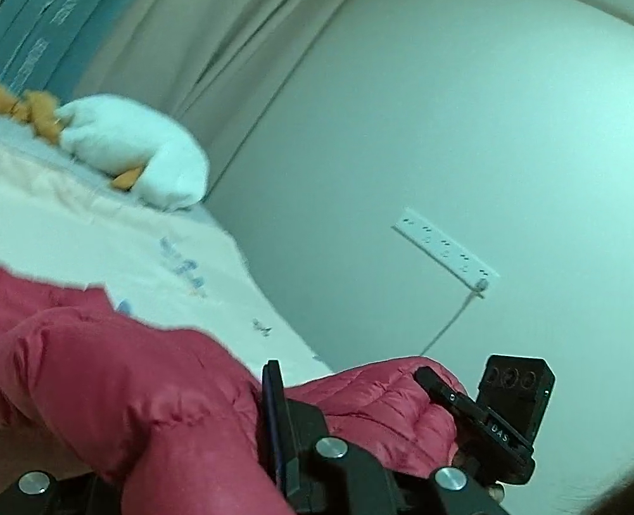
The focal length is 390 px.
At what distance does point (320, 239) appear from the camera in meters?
1.556

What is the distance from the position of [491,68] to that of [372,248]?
2.958 feet

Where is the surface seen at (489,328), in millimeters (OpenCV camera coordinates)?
(562, 216, 1154)

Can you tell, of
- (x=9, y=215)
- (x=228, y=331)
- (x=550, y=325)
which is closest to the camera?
(x=9, y=215)

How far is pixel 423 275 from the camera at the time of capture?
4.303ft

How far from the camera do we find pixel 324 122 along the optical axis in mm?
1696

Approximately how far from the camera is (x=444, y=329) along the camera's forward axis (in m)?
1.227

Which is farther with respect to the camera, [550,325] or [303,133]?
[303,133]

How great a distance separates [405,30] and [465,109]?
549 millimetres

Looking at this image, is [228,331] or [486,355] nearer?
[228,331]

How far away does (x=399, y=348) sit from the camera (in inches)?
50.50

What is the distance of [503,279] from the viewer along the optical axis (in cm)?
117.2

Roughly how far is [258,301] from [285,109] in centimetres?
115.8

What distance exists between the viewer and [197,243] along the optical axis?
105.5 cm

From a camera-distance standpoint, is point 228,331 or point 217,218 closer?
point 228,331

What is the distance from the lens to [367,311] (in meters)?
1.379

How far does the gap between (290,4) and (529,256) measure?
1491mm

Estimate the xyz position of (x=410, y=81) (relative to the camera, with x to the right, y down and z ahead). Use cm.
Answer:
(42.2, -74.3, 152.1)

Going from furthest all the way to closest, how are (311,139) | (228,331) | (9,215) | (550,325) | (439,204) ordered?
(311,139)
(439,204)
(550,325)
(228,331)
(9,215)

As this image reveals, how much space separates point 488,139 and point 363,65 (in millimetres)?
701

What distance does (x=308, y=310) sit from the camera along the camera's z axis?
58.90 inches

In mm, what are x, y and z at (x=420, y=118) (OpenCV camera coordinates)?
(430, -547, 1458)

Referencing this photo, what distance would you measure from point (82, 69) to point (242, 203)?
0.955 meters
